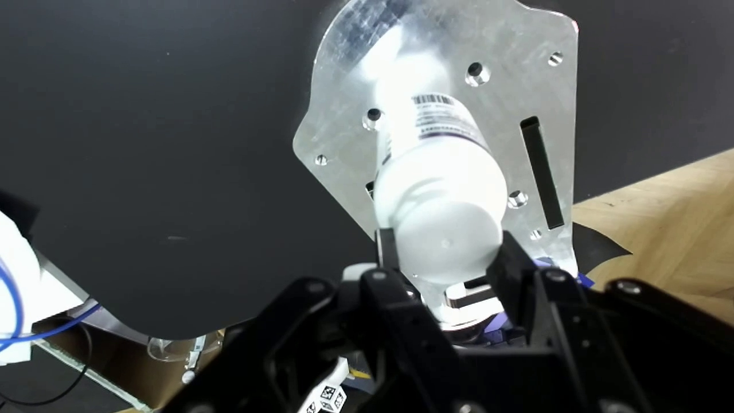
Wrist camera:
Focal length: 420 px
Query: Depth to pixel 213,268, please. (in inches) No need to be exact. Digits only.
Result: 15
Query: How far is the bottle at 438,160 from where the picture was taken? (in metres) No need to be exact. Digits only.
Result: 0.16
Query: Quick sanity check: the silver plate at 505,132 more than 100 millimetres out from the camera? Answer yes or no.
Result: yes
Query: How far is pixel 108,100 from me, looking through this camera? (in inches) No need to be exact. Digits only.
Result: 11
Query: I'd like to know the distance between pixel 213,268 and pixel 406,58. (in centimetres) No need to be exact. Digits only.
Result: 24
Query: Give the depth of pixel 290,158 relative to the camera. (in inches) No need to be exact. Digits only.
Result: 12
